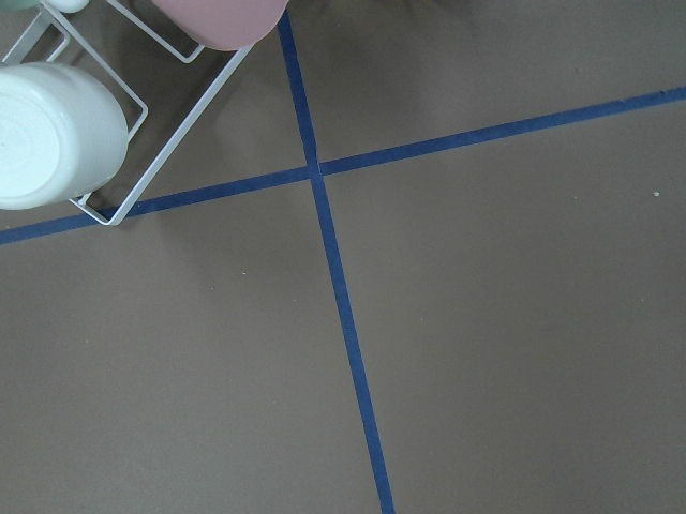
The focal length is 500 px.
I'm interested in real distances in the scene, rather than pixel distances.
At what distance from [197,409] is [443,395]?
7.36 inches

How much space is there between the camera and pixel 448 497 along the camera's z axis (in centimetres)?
38.3

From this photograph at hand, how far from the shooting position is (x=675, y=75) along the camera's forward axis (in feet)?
1.214

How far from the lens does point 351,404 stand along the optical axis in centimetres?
37.9

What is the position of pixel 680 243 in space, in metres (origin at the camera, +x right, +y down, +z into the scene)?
(0.255, -0.012, 0.375)

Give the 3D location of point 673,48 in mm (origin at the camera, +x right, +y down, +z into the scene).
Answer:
(247, -158, 369)

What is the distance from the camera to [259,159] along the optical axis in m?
0.370

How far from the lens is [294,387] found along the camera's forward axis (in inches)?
14.88

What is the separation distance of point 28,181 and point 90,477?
265mm

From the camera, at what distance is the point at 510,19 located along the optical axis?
368 mm

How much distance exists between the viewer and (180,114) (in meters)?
0.368

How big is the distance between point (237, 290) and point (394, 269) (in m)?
0.120

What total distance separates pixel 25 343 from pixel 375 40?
0.347 m

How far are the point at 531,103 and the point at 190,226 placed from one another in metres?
0.270

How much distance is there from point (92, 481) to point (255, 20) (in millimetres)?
352

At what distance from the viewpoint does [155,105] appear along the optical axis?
367mm

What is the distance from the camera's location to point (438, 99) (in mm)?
369

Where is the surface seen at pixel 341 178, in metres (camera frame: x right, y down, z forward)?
(-0.001, -0.060, 0.371)
